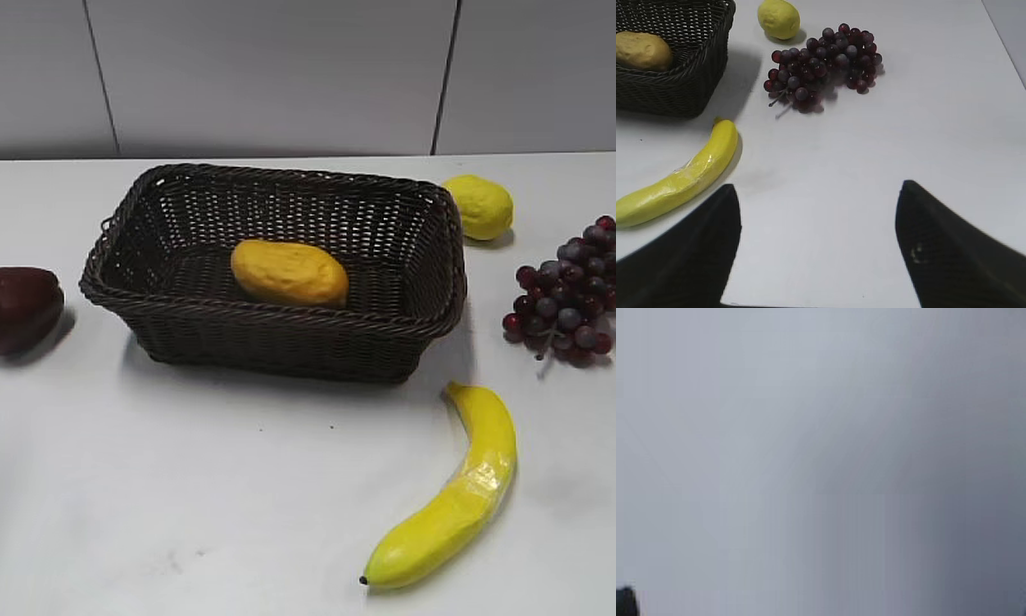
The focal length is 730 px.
How much distance separates the camera from pixel (758, 373)?
=> approximately 31.5 cm
Tell me the distance between the camera and pixel (789, 373).
=> approximately 31.3 cm
In this picture, how far from the camera is pixel (1005, 448)?
=> approximately 30.8 cm
Range to pixel (801, 481)?
=> approximately 31.9 cm
Quick one: depth of pixel (955, 607)?
=> approximately 31.9 cm
How far is pixel (942, 493) away from pixel (801, 481)?
=> approximately 6.1 cm
What's the range from the camera to pixel (942, 493)?
=> approximately 31.3 cm
I'd like the distance from the camera to pixel (824, 570).
=> approximately 32.4 cm
